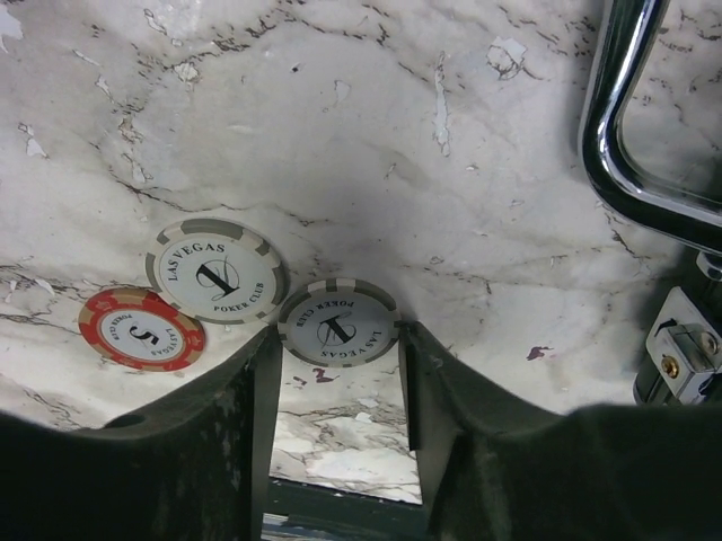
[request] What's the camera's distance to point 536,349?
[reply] 159 millimeters
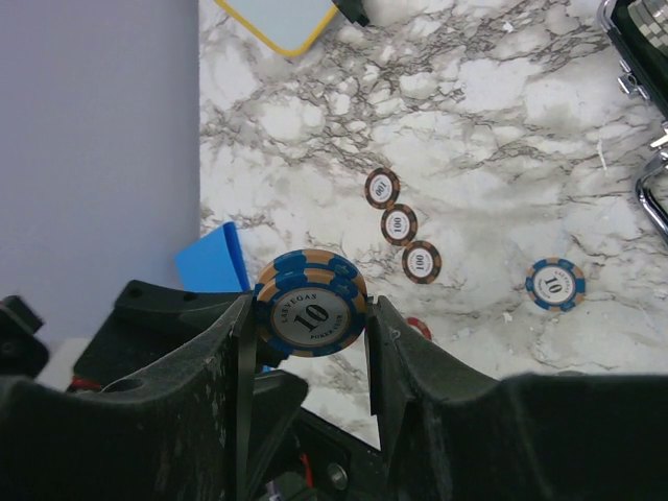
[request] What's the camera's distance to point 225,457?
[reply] 82 millimeters
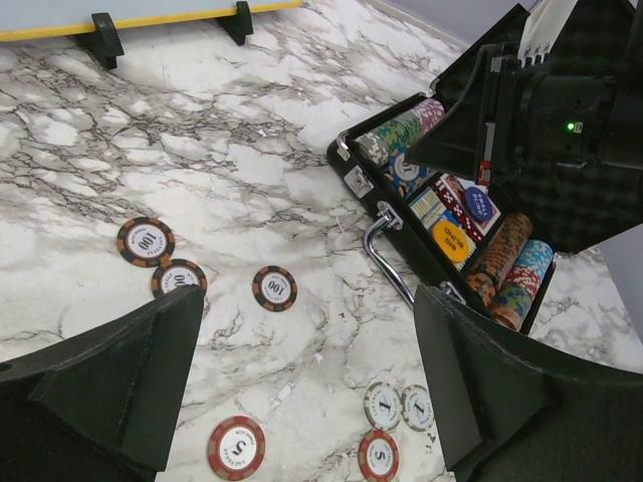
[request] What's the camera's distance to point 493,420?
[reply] 82 millimeters
